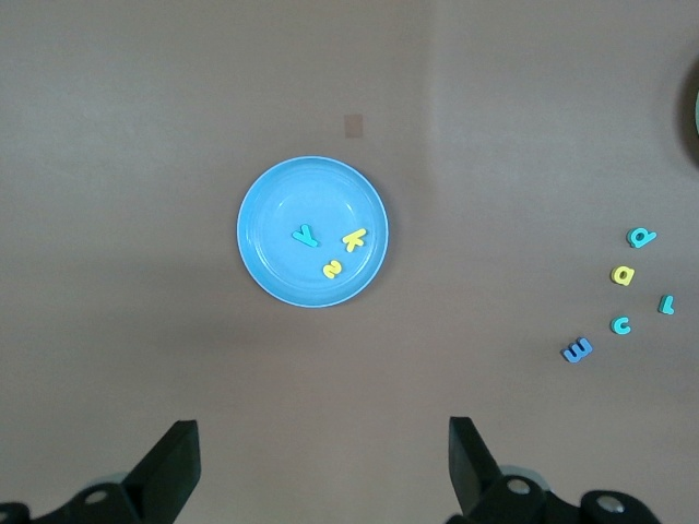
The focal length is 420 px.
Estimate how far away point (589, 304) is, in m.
0.590
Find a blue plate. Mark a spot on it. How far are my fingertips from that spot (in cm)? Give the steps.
Where the fingertips would meet: pixel (326, 426), depth ~ 16.4 cm
Blue plate: pixel (311, 217), depth ~ 56.7 cm
Ahead = object depth - fingertip depth = 56.7 - 16.4 = 40.3 cm
Right of the fingertips ~ -4.5 cm
Down from the fingertips ~ -12.8 cm
Total distance = sqrt(ahead**2 + right**2 + down**2) = sqrt(40.3**2 + (-4.5)**2 + (-12.8)**2) = 42.5 cm
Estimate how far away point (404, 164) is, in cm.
56.2
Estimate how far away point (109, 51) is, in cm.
54.2
